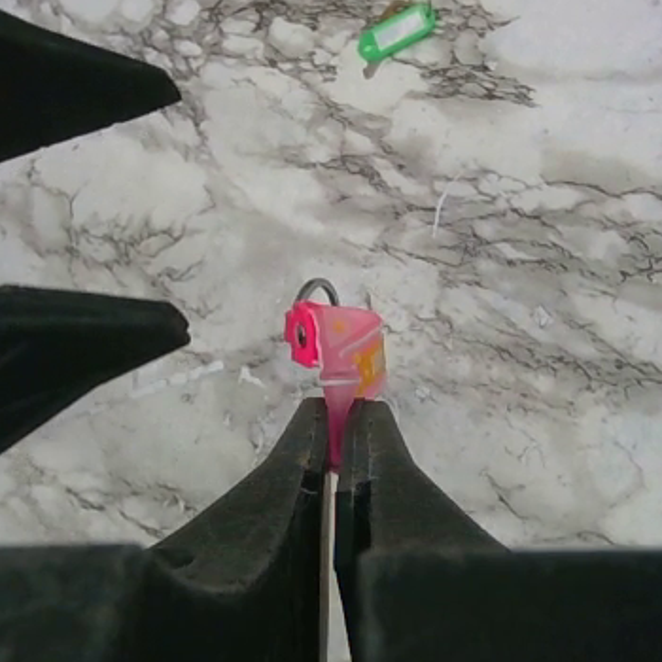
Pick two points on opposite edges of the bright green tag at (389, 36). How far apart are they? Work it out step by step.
True size ~ 4.9 cm
Edges: (359, 53), (434, 12)
Size in the image = sqrt((434 - 359)**2 + (53 - 12)**2) = 85 px
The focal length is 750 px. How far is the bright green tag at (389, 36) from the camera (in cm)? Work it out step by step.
Distance from the camera = focal length * true size / size in the image = 750 * 4.9 / 85 = 43.2 cm
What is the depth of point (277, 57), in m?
0.461
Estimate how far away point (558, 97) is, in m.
0.389
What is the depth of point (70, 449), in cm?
42.8
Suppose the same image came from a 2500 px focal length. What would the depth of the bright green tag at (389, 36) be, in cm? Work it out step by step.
Distance from the camera = focal length * true size / size in the image = 2500 * 4.9 / 85 = 144.1 cm
